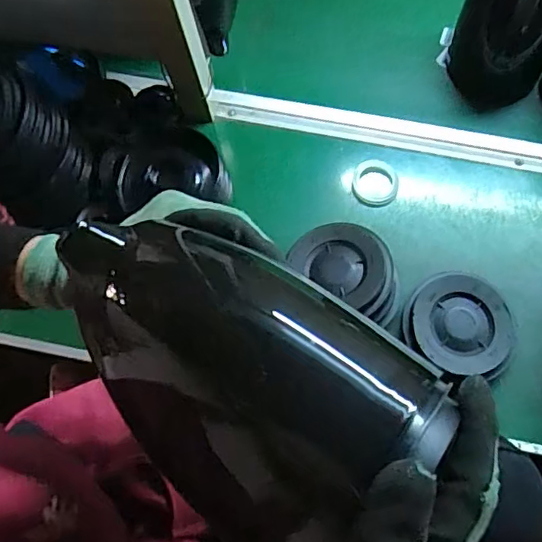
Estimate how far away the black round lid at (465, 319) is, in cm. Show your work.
Edge pixels: (401, 327), (515, 328)
True size ≈ 12.2 cm
Apparent size = sqrt((515 - 401)^2 + (328 - 327)^2) = 114 px
Focal length ≈ 540 px
Distance from the camera = focal length * true size / apparent size = 540 * 12.2 / 114 = 57.8 cm
